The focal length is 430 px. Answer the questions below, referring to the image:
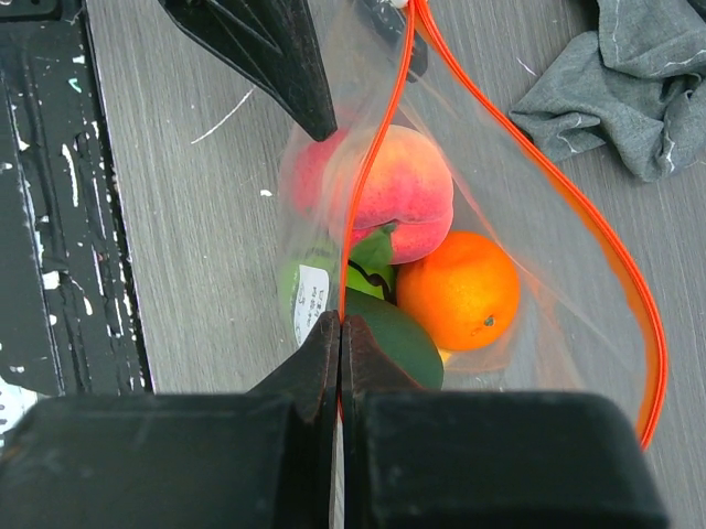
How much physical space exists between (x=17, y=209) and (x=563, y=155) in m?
0.463

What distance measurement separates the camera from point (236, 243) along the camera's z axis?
35.7 cm

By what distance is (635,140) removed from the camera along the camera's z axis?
372mm

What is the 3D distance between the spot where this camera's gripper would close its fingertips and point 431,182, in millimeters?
117

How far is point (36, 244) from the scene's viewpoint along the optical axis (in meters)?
0.333

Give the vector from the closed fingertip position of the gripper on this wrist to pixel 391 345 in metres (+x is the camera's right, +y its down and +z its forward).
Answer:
(0.025, 0.021, 0.075)

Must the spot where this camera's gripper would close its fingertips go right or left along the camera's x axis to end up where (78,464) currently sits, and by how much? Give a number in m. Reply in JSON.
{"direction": "left", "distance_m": 0.017}

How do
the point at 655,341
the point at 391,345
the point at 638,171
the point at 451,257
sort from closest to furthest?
the point at 391,345, the point at 451,257, the point at 638,171, the point at 655,341

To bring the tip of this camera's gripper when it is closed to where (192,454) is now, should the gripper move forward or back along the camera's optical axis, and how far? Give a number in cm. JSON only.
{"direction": "back", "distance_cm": 11.8}

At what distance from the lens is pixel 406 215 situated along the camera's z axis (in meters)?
0.235

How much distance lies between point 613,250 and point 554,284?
7.1 centimetres

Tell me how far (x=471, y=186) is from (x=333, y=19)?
7.50 inches

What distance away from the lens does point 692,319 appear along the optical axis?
0.422 metres

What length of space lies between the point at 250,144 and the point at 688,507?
53.1 centimetres

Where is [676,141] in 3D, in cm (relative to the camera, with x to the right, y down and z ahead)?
(28.6, -11.1, 37.2)

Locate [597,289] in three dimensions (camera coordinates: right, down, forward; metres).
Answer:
(0.237, 0.019, 0.407)

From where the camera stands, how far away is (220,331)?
353 millimetres

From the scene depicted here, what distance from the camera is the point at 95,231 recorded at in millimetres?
341

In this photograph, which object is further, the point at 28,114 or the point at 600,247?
the point at 600,247

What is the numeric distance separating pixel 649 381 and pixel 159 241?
466 millimetres

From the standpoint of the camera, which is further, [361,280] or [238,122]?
[238,122]

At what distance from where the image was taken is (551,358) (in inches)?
15.63

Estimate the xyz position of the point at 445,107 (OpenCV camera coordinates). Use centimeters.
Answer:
(8.8, -14.6, 38.9)

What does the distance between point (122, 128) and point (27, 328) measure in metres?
0.173

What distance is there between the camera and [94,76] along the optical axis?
1.130 ft

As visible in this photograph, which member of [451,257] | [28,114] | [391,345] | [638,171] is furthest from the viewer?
[638,171]
